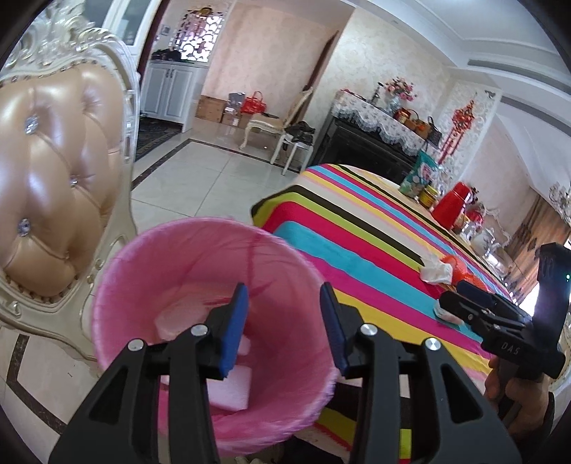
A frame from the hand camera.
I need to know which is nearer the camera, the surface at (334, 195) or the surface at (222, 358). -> surface at (222, 358)
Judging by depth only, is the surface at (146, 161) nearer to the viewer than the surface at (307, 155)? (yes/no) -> yes
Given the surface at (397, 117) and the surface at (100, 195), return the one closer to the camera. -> surface at (100, 195)
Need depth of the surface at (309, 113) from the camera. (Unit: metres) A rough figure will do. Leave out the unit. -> 2.4
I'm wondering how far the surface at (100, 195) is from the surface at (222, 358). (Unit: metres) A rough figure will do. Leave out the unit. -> 0.4
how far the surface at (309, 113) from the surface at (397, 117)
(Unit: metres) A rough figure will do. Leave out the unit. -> 1.1
